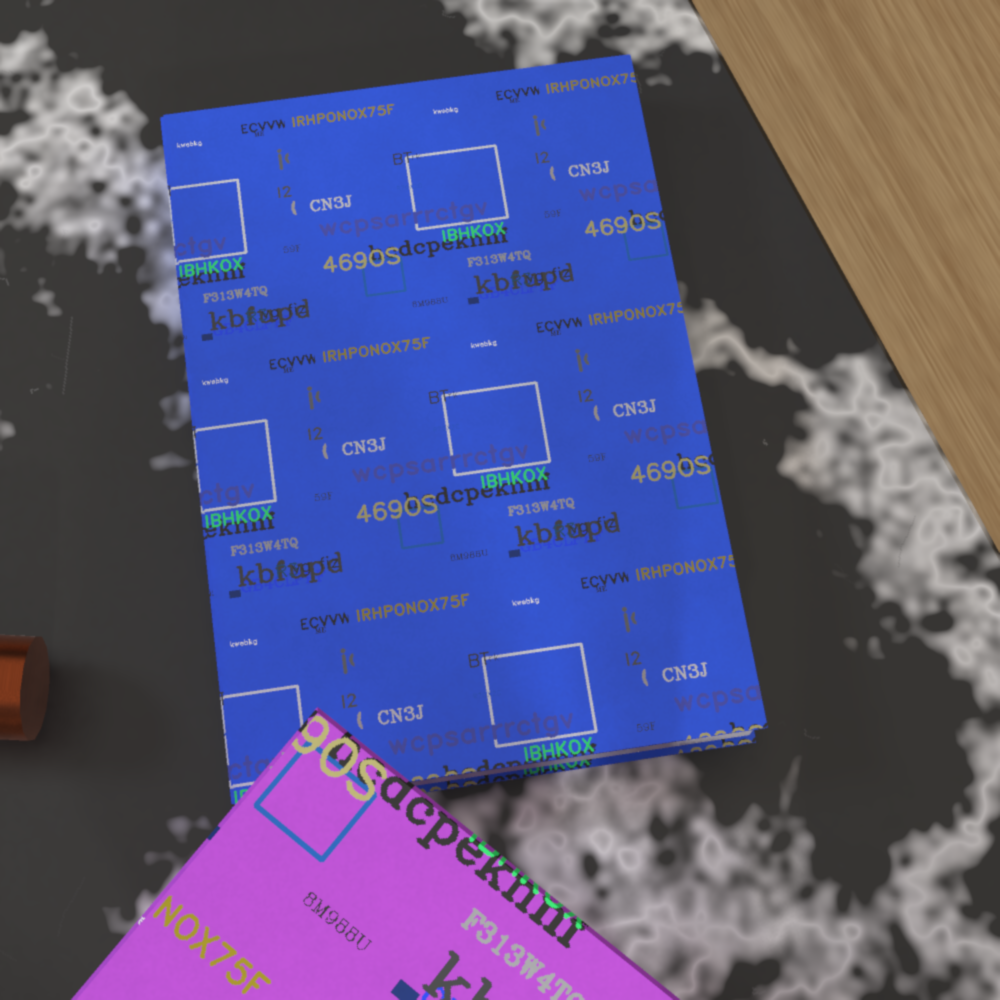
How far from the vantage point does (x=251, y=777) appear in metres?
0.429

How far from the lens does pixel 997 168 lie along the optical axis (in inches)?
48.88

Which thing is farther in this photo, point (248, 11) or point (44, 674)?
point (248, 11)

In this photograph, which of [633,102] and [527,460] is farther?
[633,102]

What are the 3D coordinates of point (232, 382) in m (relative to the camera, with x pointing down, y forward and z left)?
(-0.031, 0.463, 0.071)

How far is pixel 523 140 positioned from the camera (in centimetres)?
48.6

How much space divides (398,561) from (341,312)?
0.237ft

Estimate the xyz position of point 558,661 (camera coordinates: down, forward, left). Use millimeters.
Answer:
(41, 439, -15)

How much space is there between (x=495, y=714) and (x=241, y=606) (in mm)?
71

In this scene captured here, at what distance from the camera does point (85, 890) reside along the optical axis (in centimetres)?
44.0

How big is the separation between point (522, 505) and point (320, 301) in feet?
0.262

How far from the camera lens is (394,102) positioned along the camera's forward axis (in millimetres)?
490

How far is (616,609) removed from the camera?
17.45 inches

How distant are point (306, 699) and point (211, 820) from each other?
0.043 m

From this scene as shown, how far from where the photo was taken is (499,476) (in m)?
0.455

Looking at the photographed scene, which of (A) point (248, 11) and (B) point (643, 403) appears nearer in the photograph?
(B) point (643, 403)

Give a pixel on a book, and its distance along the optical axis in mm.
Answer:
(452, 430), 459 mm

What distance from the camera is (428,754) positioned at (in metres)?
0.431
